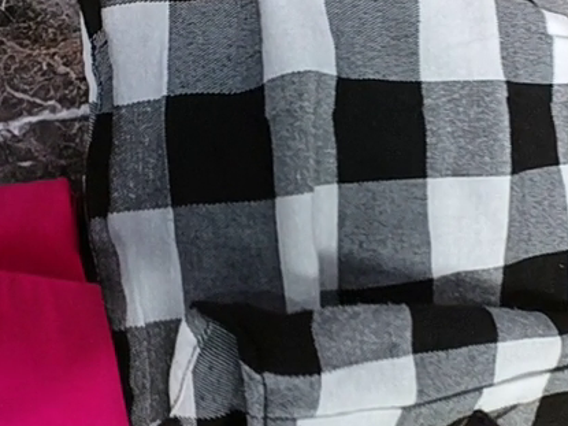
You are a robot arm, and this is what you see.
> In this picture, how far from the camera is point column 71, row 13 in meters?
Estimated at 0.164m.
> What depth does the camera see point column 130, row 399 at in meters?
Its depth is about 0.150m.
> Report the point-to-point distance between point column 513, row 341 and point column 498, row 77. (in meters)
0.108m or so.
